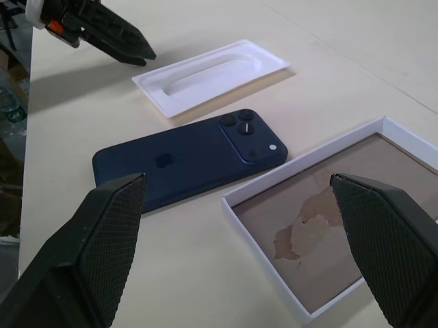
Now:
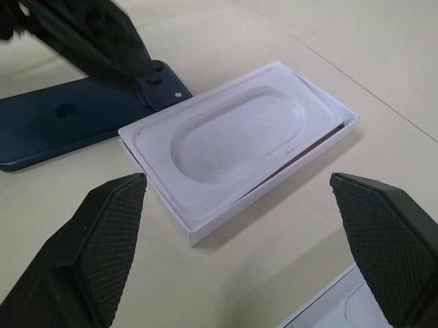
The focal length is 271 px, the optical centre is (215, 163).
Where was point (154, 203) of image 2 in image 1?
[265, 268]
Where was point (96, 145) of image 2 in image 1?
[198, 195]
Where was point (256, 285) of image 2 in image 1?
out of view
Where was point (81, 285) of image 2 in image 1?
on the gripper
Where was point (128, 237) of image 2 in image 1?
on the gripper
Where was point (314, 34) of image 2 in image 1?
[416, 73]
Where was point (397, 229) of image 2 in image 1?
on the gripper
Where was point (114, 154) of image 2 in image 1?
[217, 206]
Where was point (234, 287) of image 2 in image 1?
out of view
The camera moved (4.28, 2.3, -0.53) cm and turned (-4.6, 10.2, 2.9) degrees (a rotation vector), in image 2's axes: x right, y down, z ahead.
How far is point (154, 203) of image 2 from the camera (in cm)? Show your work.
Match in image 1: (265, 268)
Lens distortion: small
With the camera's turn undone = (265, 268) rotated by (4.6, -10.2, -2.9) degrees = (220, 241)
Shift in x = 220 - 154 = 66 px
Pixels from centre = 220 - 215 = 5 px
Depth = (focal length * move right - pixels from centre * move ahead) / shift = (271 * 4.28 - 5 * (-0.53)) / 66 = (1159.88 - (-2.65)) / 66 = 1162.53 / 66 = 17.6 cm
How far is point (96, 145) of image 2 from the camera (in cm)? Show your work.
Match in image 1: (198, 195)
Lens distortion: small
With the camera's turn undone = (198, 195) rotated by (4.6, -10.2, -2.9) degrees = (150, 176)
Shift in x = 150 - 96 = 54 px
Pixels from centre = 150 - 215 = -65 px
Depth = (focal length * move right - pixels from centre * move ahead) / shift = (271 * 4.28 - (-65) * (-0.53)) / 54 = (1159.88 - 34.45) / 54 = 1125.43 / 54 = 20.8 cm
